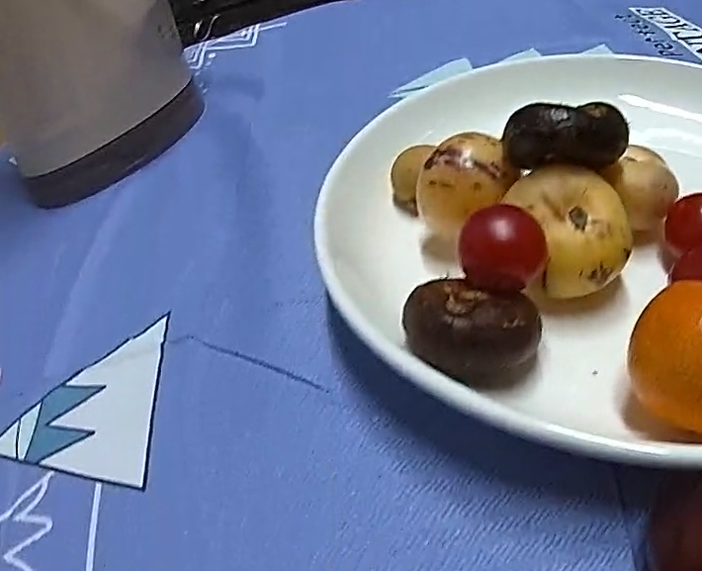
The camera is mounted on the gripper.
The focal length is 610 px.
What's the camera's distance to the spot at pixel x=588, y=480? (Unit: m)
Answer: 0.162
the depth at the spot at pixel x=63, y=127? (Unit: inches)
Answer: 15.5
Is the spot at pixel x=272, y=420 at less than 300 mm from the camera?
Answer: yes
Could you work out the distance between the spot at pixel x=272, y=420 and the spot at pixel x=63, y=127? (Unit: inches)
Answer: 12.0
